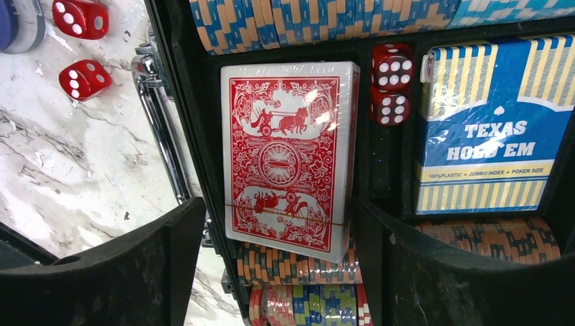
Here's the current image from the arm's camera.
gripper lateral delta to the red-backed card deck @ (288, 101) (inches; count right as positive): 0.2
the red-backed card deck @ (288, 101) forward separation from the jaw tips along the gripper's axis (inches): 1.0
